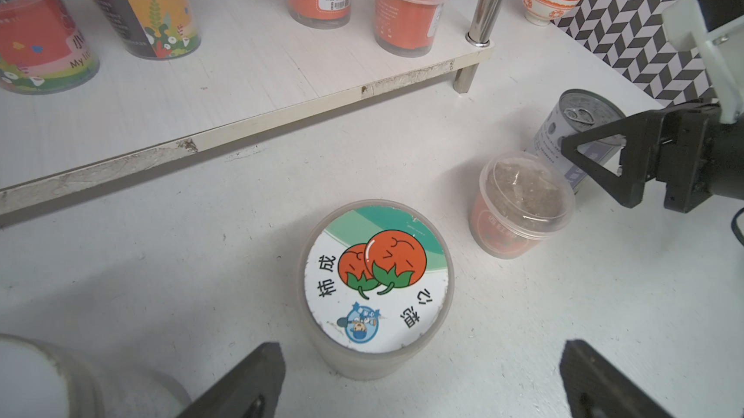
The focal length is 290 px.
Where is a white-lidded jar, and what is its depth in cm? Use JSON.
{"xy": [376, 264], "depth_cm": 15.6}
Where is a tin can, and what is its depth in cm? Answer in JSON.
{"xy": [584, 111], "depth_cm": 28.5}
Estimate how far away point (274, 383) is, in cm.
8.8
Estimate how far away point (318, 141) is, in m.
0.306
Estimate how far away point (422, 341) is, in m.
0.139
